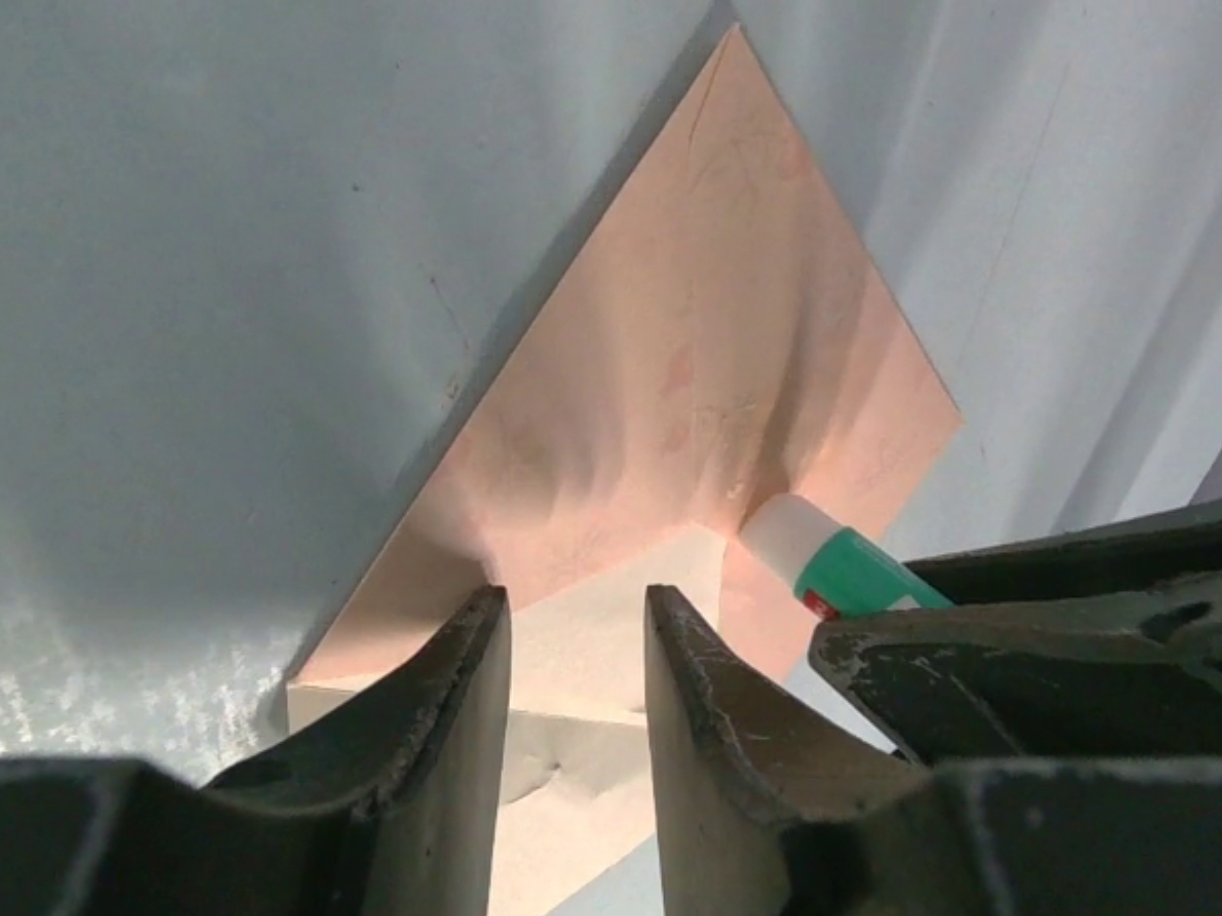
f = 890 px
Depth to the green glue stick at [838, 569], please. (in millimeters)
Somewhere near 179mm.
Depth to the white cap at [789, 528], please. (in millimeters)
Somewhere near 188mm.
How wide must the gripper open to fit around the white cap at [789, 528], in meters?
I'd estimate 0.015m.
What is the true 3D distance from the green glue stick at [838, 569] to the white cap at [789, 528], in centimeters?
Around 1.5cm, point to point.
